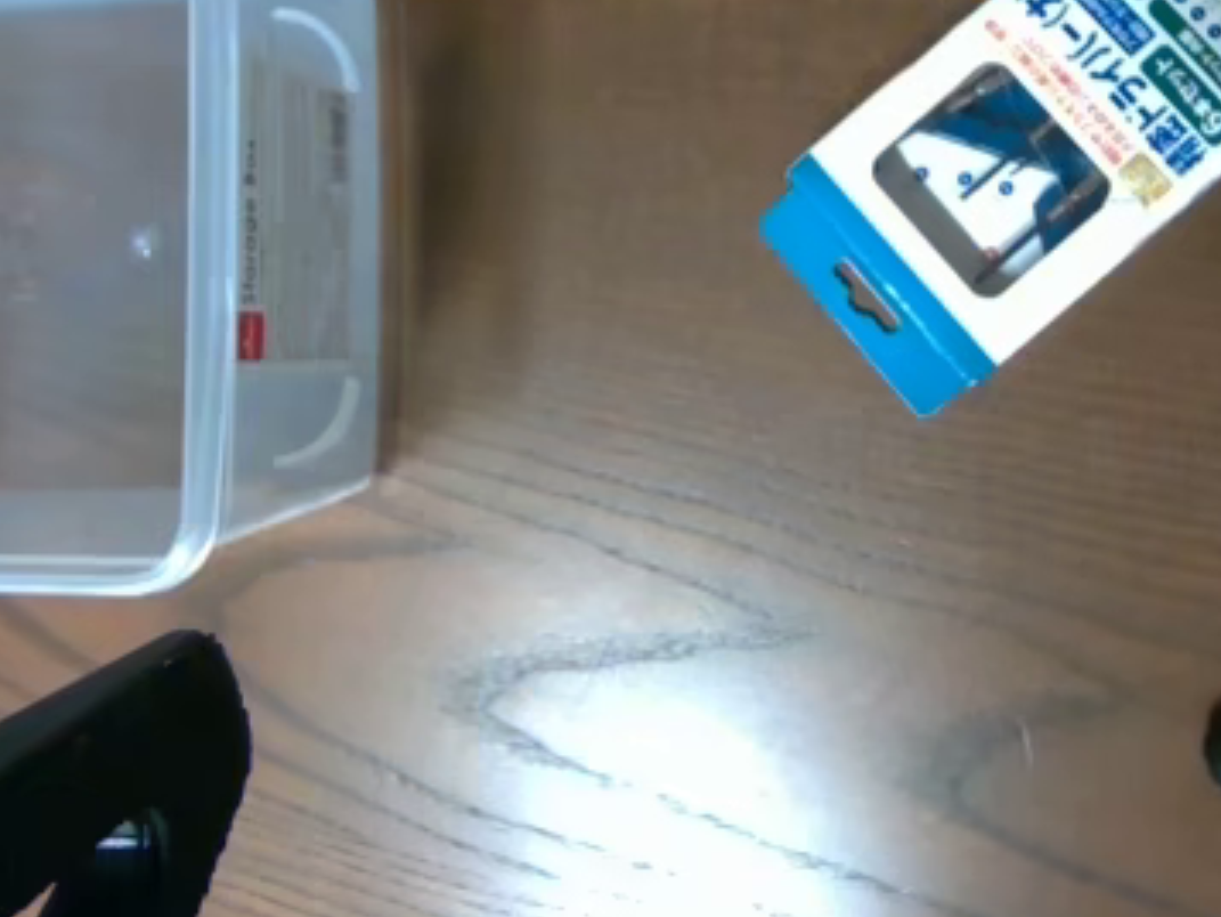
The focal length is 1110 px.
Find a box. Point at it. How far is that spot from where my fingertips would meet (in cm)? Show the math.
Where the fingertips would meet: pixel (740, 721), depth ≈ 9.5 cm
Box: pixel (1157, 42), depth ≈ 28.1 cm
Forward = object depth - fingertip depth = 28.1 - 9.5 = 18.6 cm
Right of the fingertips ≈ 10.6 cm
Down from the fingertips ≈ -10.4 cm
Total distance = sqrt(forward^2 + right^2 + down^2) = sqrt(18.6^2 + 10.6^2 + (-10.4)^2) = 23.8 cm
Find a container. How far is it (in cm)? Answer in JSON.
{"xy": [18, 49], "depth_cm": 37.6}
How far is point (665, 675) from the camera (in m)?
0.33
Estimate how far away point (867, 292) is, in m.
0.32
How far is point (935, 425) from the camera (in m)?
0.31
